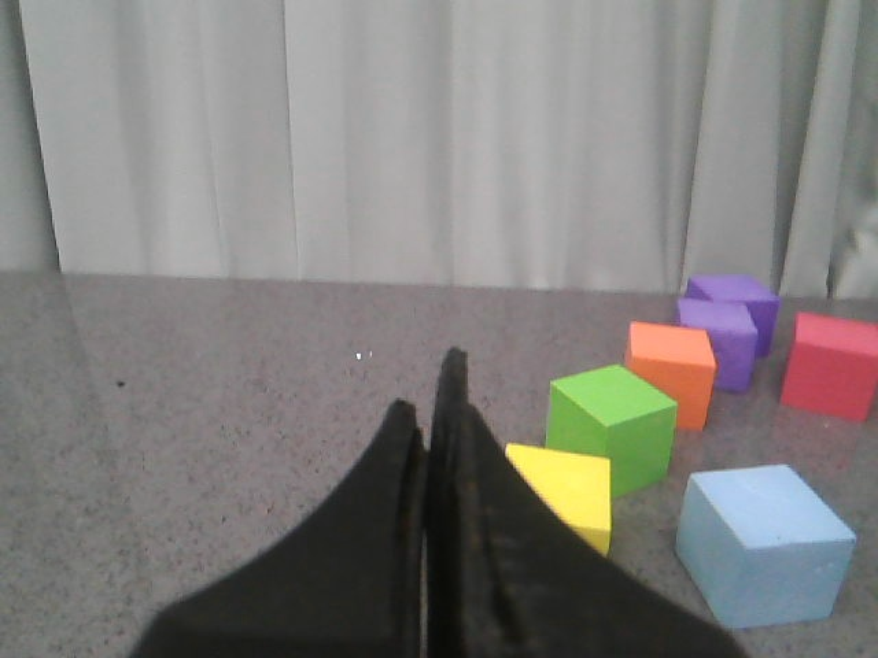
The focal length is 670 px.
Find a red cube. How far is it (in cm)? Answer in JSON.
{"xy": [830, 377], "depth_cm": 53.3}
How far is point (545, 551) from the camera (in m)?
0.074
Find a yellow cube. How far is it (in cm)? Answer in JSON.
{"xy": [571, 480], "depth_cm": 37.4}
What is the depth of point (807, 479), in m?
0.473
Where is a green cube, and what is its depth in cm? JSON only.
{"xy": [611, 414], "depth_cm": 43.4}
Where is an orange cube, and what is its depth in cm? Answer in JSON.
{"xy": [672, 357], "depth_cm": 50.9}
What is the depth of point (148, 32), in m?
0.716
